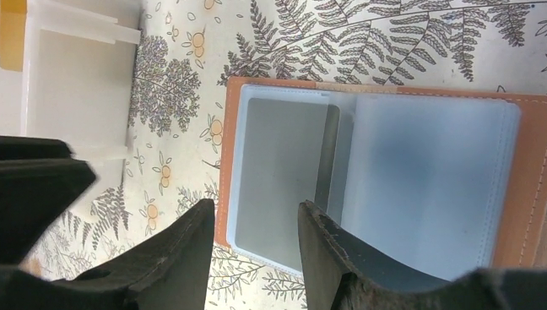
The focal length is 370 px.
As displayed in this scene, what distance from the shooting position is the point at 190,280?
0.096 m

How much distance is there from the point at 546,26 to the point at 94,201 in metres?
0.340

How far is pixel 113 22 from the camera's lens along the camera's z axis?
0.819 ft

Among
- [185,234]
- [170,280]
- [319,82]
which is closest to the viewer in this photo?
[170,280]

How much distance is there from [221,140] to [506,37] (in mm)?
155

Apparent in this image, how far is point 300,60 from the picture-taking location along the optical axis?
195 mm

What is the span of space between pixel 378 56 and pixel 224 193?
0.118m

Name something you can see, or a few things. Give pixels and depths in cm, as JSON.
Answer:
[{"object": "white tray", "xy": [78, 59], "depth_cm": 24.1}, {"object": "card holder", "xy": [428, 168], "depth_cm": 14.5}, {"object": "grey credit card", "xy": [280, 161], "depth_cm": 19.1}]

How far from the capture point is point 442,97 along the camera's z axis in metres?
0.143

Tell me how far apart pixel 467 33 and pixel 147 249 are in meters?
0.144

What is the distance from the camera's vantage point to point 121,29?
0.843 feet

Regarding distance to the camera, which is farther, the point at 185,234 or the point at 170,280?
the point at 185,234

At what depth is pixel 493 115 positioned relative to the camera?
131 mm

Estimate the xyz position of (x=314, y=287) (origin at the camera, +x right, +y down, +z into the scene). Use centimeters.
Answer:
(1.2, 3.9, 10.6)

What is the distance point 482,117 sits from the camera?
0.133 meters

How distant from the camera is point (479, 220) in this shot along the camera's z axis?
0.443 ft

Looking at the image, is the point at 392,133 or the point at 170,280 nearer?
the point at 170,280

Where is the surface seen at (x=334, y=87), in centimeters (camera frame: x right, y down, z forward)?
(3.0, -3.3, 18.4)
